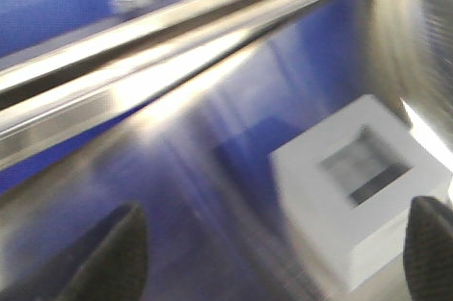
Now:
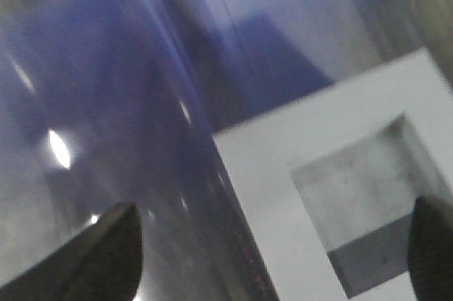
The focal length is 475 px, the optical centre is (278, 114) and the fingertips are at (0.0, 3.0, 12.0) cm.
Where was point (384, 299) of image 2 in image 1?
[374, 201]
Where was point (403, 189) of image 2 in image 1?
[374, 162]
